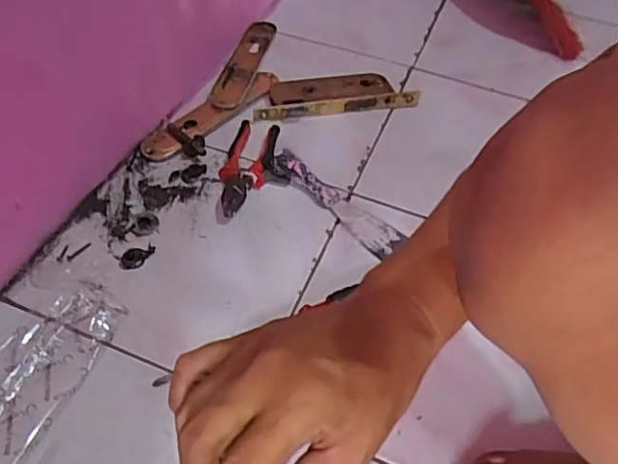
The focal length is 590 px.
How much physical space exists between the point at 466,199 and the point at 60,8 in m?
0.79

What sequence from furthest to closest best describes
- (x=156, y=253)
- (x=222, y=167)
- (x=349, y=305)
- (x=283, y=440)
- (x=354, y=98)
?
(x=354, y=98)
(x=222, y=167)
(x=156, y=253)
(x=349, y=305)
(x=283, y=440)

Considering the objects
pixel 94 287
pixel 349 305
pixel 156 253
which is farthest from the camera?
pixel 156 253

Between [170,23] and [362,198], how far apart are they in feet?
1.14

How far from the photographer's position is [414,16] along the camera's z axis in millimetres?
1109

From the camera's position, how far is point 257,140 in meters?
0.81

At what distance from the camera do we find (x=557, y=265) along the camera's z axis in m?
0.19

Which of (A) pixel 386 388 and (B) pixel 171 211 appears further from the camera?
(B) pixel 171 211

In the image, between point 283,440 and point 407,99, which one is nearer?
point 283,440

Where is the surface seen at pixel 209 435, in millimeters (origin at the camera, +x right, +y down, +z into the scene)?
(-44, 90, 258)

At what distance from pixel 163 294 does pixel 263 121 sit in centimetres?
30.4

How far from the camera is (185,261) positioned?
2.087 feet

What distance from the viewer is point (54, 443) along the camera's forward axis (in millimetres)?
490

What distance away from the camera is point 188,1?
2.467 feet

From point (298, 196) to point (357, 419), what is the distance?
1.529 feet

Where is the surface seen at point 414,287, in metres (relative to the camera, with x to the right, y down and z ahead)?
(0.056, 0.029, 0.318)

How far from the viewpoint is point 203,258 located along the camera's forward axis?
2.105 feet

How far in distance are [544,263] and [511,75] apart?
2.671 feet

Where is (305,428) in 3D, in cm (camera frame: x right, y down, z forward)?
(-0.2, 8.5, 25.5)

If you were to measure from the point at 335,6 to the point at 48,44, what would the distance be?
50.2 cm

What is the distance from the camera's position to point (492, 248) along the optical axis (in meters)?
0.21

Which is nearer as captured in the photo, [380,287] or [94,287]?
[380,287]

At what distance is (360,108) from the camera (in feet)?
2.72
